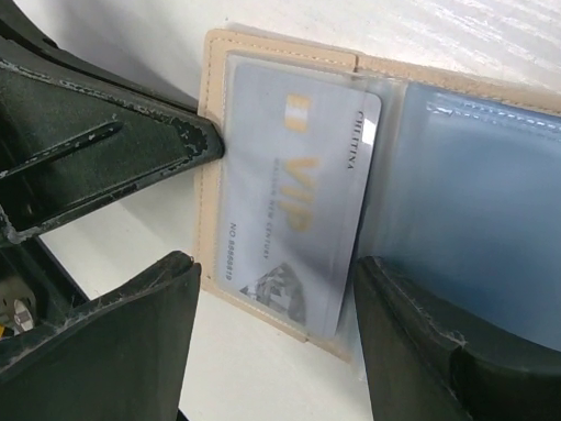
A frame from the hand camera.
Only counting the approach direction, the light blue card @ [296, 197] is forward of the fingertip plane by 2.4 centimeters.
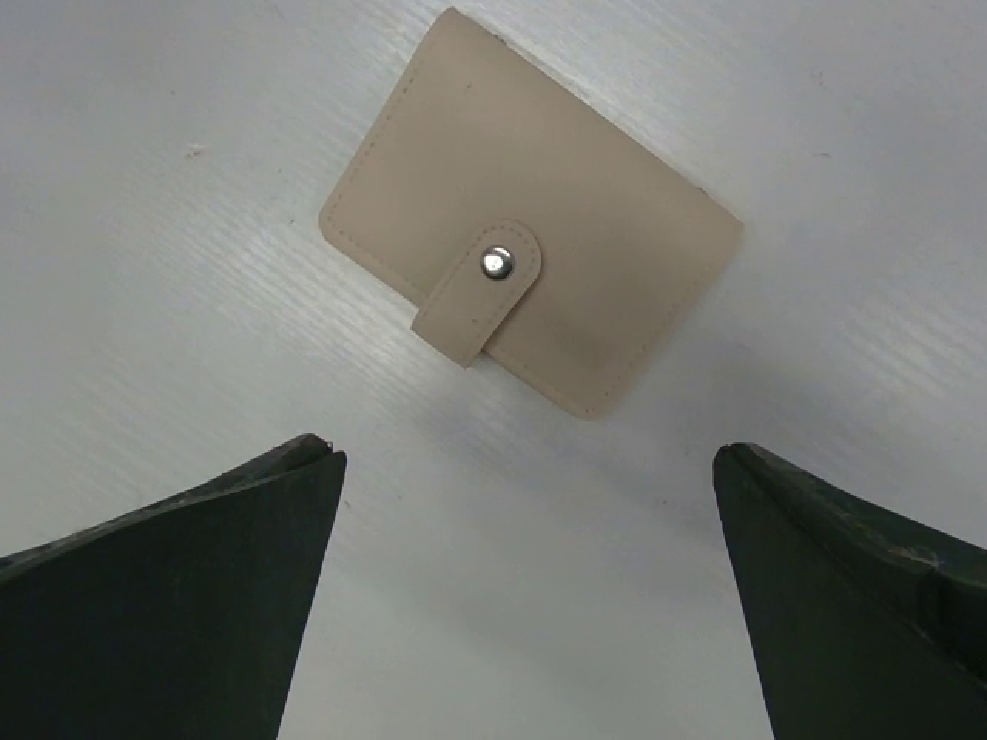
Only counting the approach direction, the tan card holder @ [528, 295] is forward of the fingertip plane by 7.2 centimeters.
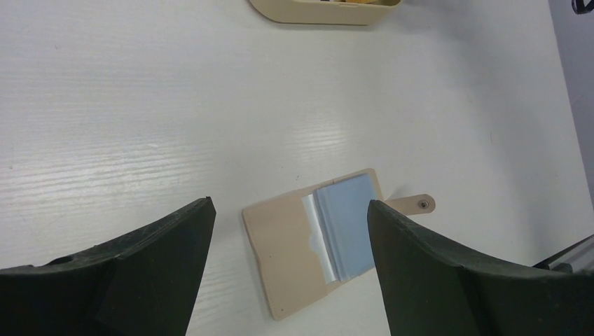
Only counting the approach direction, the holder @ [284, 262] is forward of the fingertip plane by 3.0 centimeters.
